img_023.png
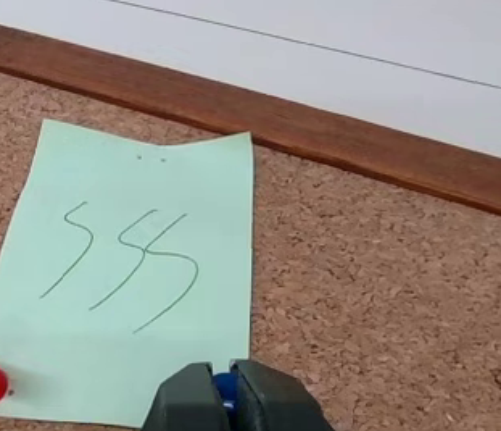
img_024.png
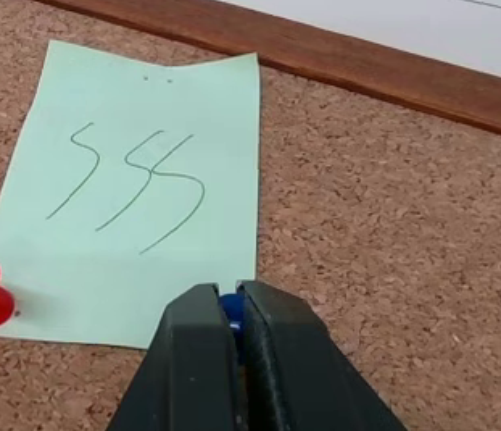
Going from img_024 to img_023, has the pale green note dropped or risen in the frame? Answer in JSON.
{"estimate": "dropped"}
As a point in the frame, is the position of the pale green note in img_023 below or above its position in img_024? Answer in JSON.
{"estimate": "below"}
